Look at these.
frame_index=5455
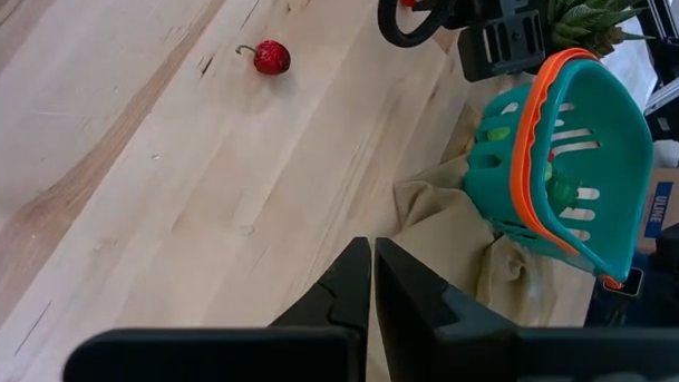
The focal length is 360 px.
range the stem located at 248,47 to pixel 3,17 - 11.4 cm
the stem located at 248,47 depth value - 22.4 cm
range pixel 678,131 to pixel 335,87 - 91.6 cm
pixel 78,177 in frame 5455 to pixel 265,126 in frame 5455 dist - 10.9 cm
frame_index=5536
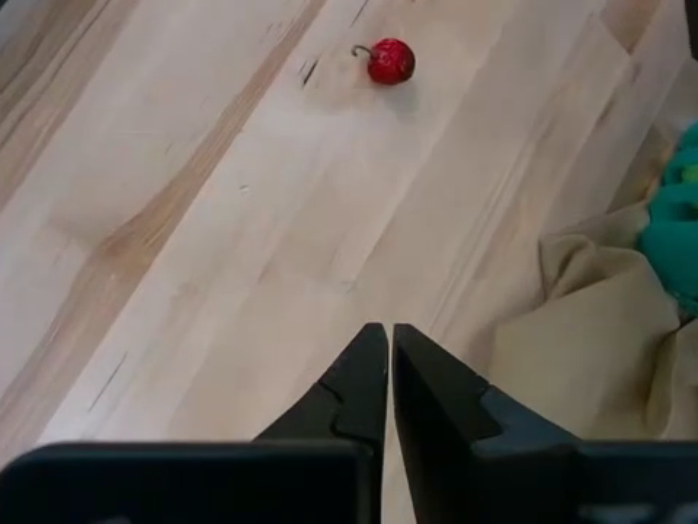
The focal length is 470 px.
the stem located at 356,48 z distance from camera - 23.2 cm
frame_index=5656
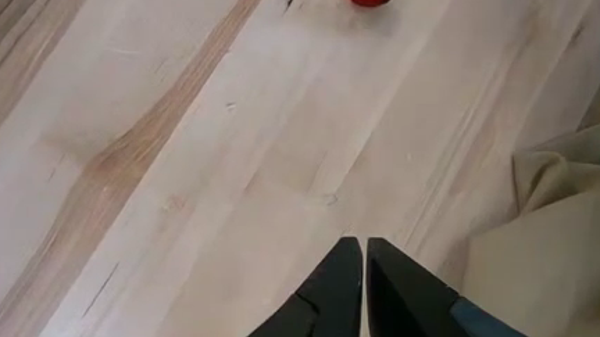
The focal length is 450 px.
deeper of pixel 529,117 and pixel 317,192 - pixel 529,117
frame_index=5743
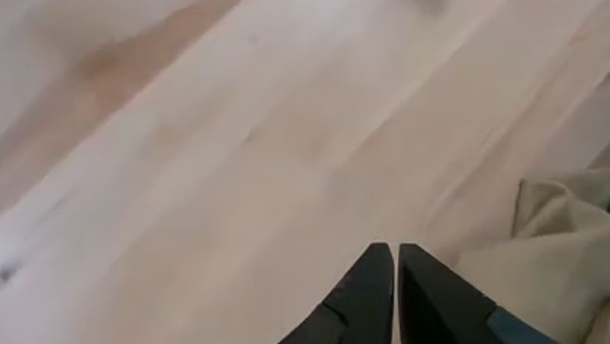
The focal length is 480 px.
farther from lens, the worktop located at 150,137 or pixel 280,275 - pixel 280,275
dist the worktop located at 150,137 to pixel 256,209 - 5.7 cm
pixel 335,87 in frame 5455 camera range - 27.3 cm
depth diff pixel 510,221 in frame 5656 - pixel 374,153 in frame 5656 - 3.8 cm
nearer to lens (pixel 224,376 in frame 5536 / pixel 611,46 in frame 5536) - pixel 224,376 in frame 5536
